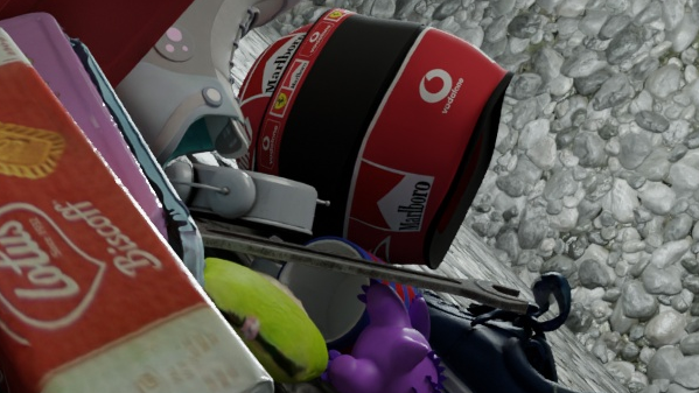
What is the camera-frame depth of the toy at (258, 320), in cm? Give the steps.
Opposite edges: (217, 257), (312, 380)
Physical size across the line of sight ≈ 8.9 cm
Apparent size = √((312 − 217)² + (380 − 257)²) = 155 px
Focal length ≈ 1070 px
Distance = focal length × physical size / apparent size = 1070 × 8.9 / 155 = 61.4 cm
